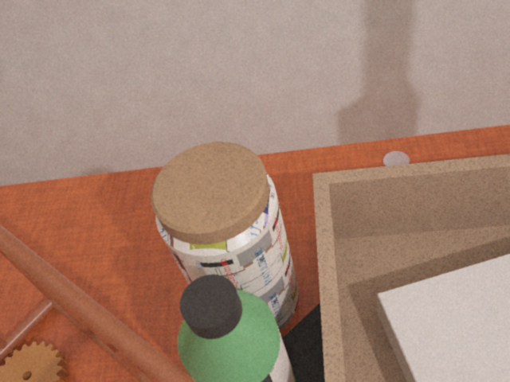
Prompt: For my depth test, please say which of the coin at <395, 158> and the bottle at <229, 335> is the farther object. Format: JSON
Response: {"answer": "coin"}

Prompt: Is it the jar at <226, 223> or the spot at <322, 278> that's farther from the camera? Format: JSON
Response: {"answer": "spot at <322, 278>"}

Prompt: am i right that the spot at <337, 320> is further from camera than the spot at <336, 180>
Format: JSON
Response: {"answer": false}

